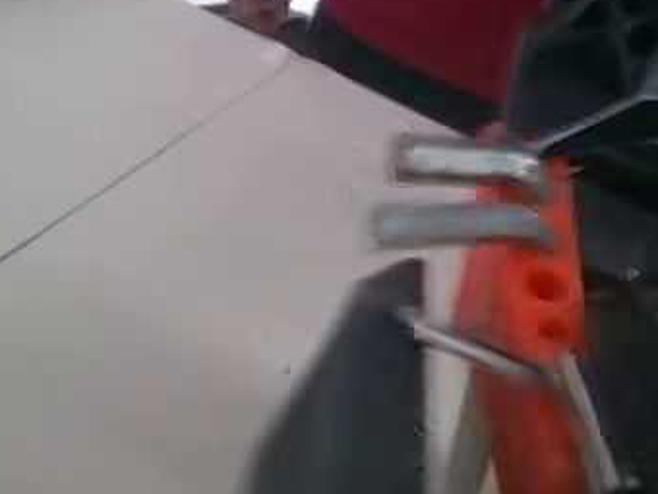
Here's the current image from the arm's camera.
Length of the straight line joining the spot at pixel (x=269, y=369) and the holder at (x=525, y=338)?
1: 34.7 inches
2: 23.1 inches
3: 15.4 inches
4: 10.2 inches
4
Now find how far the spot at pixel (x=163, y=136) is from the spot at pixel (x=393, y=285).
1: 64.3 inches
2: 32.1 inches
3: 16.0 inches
3
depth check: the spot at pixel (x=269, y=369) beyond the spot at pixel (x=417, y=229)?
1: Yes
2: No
1
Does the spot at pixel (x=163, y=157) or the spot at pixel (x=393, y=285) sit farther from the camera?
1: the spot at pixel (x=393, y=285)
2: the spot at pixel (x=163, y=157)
2
